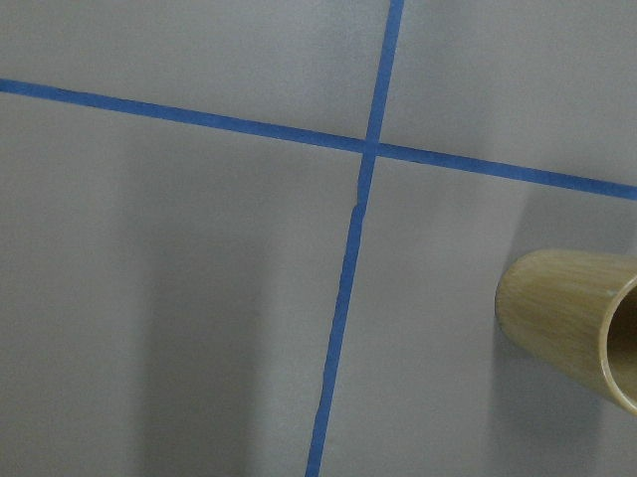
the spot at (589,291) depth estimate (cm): 23.8
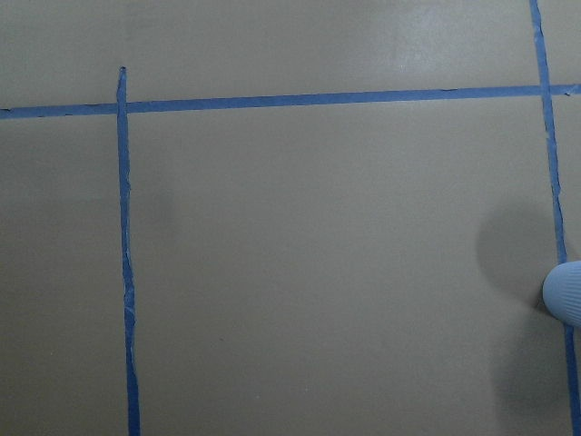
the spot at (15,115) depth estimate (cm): 37.9
